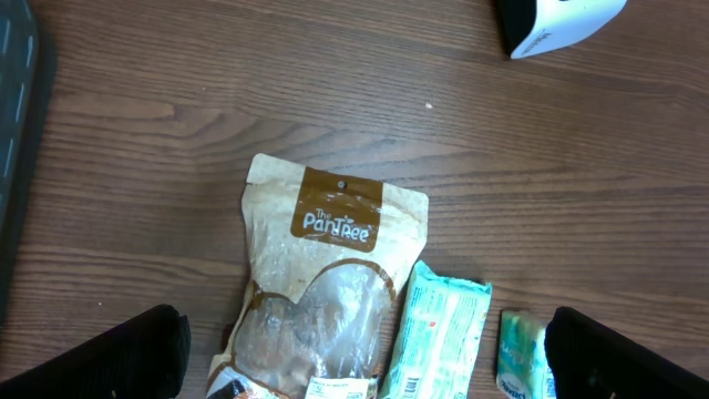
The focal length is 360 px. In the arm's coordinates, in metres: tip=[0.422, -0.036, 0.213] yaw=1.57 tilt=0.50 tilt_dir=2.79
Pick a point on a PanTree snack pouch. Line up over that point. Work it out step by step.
PanTree snack pouch: pixel (338, 226)
Where the gripper would land: (309, 246)
Error right in the image ≈ 0.023 m
Error up in the image ≈ 0.015 m
Image right, in the arm's axes = (cos(yaw), sin(yaw)) = (cos(1.57), sin(1.57)) = (0.001, 1.000)
Image up, in the arm's axes = (-sin(yaw), cos(yaw)) = (-1.000, 0.001)
Move = error right × image right + error up × image up = 0.023 × (0.001, 1.000) + 0.015 × (-1.000, 0.001) = (-0.015, 0.023) m
Goal = tip + move = (0.422, -0.036) + (-0.015, 0.023) = (0.407, -0.013) m
Distance to move = √((-0.015)² + 0.023²) = 0.027 m
Lined up to begin with (within 0.02 m)? 0.027 ≥ 0.02, so no
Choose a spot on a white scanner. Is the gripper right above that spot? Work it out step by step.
White scanner: pixel (545, 23)
Where the gripper would land: (309, 246)
Error right in the image ≈ 0.185 m
Error up in the image ≈ 0.178 m
Image right, in the arm's axes = (cos(yaw), sin(yaw)) = (cos(1.57), sin(1.57)) = (0.001, 1.000)
Image up, in the arm's axes = (-sin(yaw), cos(yaw)) = (-1.000, 0.001)
Move = error right × image right + error up × image up = 0.185 × (0.001, 1.000) + 0.178 × (-1.000, 0.001) = (-0.178, 0.185) m
Goal = tip + move = (0.422, -0.036) + (-0.178, 0.185) = (0.244, 0.149) m
Distance to move = √((-0.178)² + 0.185²) = 0.257 m
Lined up (within 0.02 m)? 0.257 ≥ 0.02, so no
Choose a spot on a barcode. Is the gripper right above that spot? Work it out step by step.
Barcode: pixel (412, 381)
Where the gripper would land: (309, 246)
Error right in the image ≈ 0.088 m
Error up in the image ≈ -0.118 m
Image right, in the arm's axes = (cos(yaw), sin(yaw)) = (cos(1.57), sin(1.57)) = (0.001, 1.000)
Image up, in the arm's axes = (-sin(yaw), cos(yaw)) = (-1.000, 0.001)
Move = error right × image right + error up × image up = 0.088 × (0.001, 1.000) + (-0.118) × (-1.000, 0.001) = (0.118, 0.088) m
Goal = tip + move = (0.422, -0.036) + (0.118, 0.088) = (0.540, 0.052) m
Distance to move = √(0.118² + 0.088²) = 0.147 m
Lined up (within 0.02 m)? 0.147 ≥ 0.02, so no
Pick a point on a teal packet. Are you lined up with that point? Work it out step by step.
Teal packet: pixel (447, 306)
Where the gripper would land: (309, 246)
Error right in the image ≈ 0.116 m
Error up in the image ≈ -0.053 m
Image right, in the arm's axes = (cos(yaw), sin(yaw)) = (cos(1.57), sin(1.57)) = (0.001, 1.000)
Image up, in the arm's axes = (-sin(yaw), cos(yaw)) = (-1.000, 0.001)
Move = error right × image right + error up × image up = 0.116 × (0.001, 1.000) + (-0.053) × (-1.000, 0.001) = (0.053, 0.116) m
Goal = tip + move = (0.422, -0.036) + (0.053, 0.116) = (0.475, 0.080) m
Distance to move = √(0.053² + 0.116²) = 0.128 m
Lined up (within 0.02 m)? 0.128 ≥ 0.02, so no
